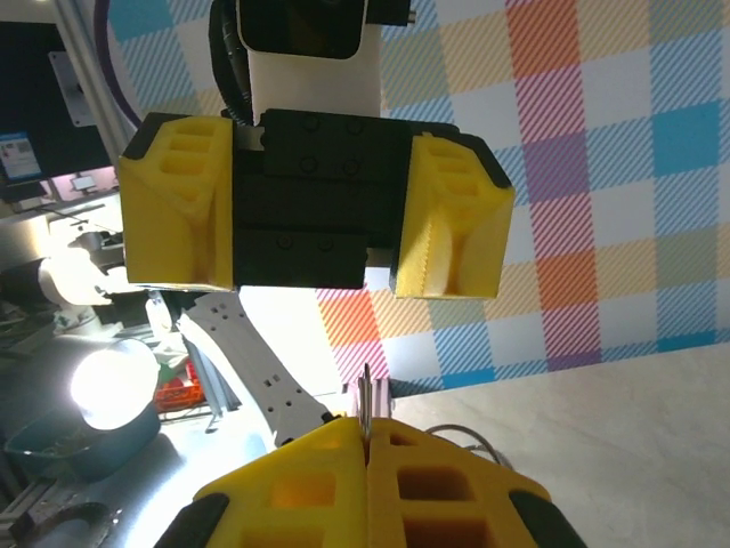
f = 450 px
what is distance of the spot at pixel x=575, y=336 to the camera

0.723 meters

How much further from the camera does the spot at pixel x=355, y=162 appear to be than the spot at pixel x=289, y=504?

0.096 meters

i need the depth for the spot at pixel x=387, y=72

0.607 meters

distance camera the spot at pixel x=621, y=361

0.666 meters

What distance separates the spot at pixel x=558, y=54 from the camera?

0.586 meters

